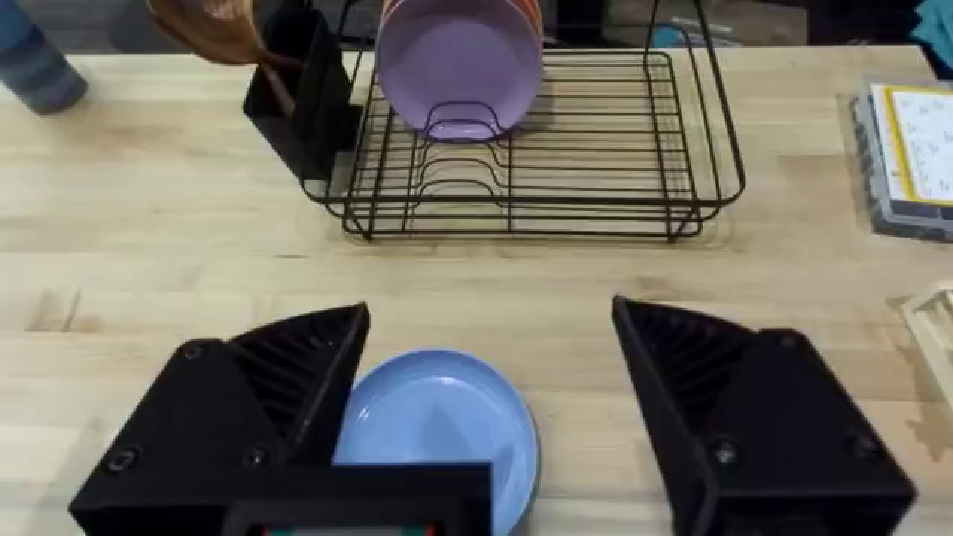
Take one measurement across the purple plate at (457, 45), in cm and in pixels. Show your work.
Real span ≈ 17.5 cm
Edge pixels: (378, 69), (542, 69)
Span in pixels = 542 - 378 = 164 px
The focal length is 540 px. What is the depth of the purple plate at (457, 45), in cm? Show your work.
Distance = focal length * real span / span in pixels = 540 * 17.5 / 164 = 57.6 cm
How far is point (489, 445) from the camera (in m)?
0.471
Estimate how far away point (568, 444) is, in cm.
47.2
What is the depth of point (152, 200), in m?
0.618
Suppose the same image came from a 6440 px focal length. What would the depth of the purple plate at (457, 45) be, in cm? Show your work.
Distance = focal length * real span / span in pixels = 6440 * 17.5 / 164 = 687.2 cm
